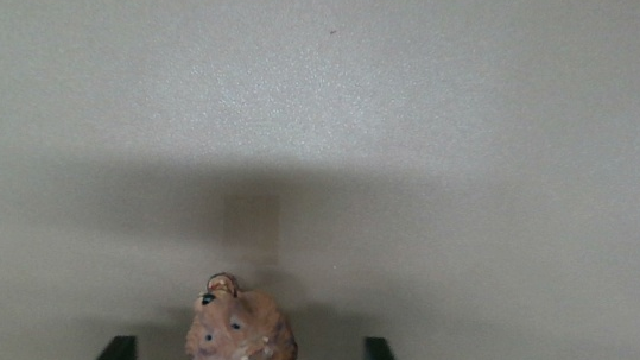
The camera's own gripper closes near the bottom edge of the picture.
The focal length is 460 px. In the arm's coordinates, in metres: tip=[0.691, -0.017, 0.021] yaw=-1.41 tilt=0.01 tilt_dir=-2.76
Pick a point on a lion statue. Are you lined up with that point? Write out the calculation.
Lion statue: pixel (240, 351)
Going straight down, the gripper lands at: (250, 353)
Gap right in the picture ≈ 0.000 m
Gap up in the picture ≈ 0.019 m
Picture right, in the arm's axes = (cos(yaw), sin(yaw)) = (cos(-1.41), sin(-1.41)) = (0.160, -0.987)
Picture up, in the arm's axes = (-sin(yaw), cos(yaw)) = (0.987, 0.160)
Move = gap right × picture right + gap up × picture up = 0.000 × (0.160, -0.987) + 0.019 × (0.987, 0.160) = (0.019, 0.003) m
Target = tip + move = (0.691, -0.017) + (0.019, 0.003) = (0.710, -0.014) m
Length of the move = √(0.019² + 0.003²) = 0.019 m
Lined up (within 0.02 m)? 0.019 < 0.02, so yes
